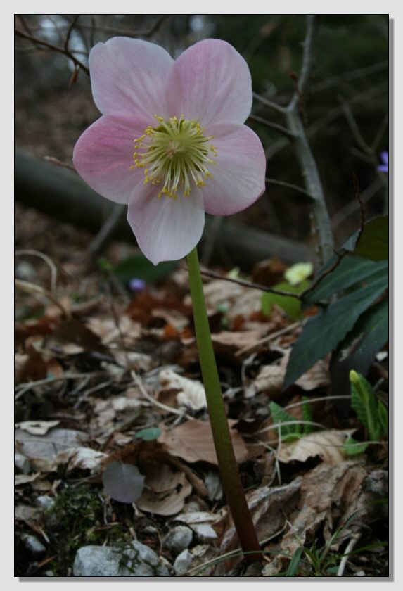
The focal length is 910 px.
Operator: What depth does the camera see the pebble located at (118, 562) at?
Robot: Depth: 330 mm.
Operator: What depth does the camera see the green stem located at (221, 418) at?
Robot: Depth: 315 mm.
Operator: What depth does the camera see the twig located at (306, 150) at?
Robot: Depth: 438 mm.
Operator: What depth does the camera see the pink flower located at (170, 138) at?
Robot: Depth: 309 mm.
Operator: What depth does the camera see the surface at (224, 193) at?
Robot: Depth: 312 mm.
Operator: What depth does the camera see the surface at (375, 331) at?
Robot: Depth: 368 mm.
